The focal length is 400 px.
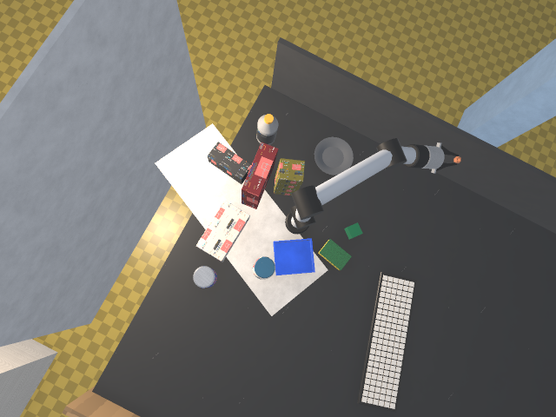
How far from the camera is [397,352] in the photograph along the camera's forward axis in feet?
4.420

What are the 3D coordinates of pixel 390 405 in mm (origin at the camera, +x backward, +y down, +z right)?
(-1314, 639, 366)

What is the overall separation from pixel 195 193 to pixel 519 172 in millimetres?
1147

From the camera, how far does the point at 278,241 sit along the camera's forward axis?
1.372 metres

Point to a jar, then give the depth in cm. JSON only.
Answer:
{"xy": [263, 268], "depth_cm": 125.2}

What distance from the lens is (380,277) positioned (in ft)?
4.571

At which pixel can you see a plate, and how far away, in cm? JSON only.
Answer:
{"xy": [334, 155], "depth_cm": 146.9}

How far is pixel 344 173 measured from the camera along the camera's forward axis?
1.064 m

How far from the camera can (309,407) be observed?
130.7 cm

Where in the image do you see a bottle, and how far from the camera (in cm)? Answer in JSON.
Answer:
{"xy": [267, 129], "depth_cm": 133.3}

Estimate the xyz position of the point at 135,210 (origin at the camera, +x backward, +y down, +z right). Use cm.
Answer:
(-187.3, 1.0, -66.2)

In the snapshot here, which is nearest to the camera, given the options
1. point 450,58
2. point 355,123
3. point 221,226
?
point 221,226

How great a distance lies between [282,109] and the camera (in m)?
1.489

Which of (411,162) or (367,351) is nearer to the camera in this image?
(411,162)

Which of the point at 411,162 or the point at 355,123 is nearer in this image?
the point at 411,162

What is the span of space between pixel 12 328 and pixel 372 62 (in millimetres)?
2260

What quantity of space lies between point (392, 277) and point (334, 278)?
197mm

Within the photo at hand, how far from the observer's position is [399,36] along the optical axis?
253.3 centimetres

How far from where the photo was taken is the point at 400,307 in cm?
137.9

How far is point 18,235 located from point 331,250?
0.932 metres

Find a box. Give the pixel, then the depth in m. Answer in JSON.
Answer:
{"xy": [229, 162], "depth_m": 1.359}
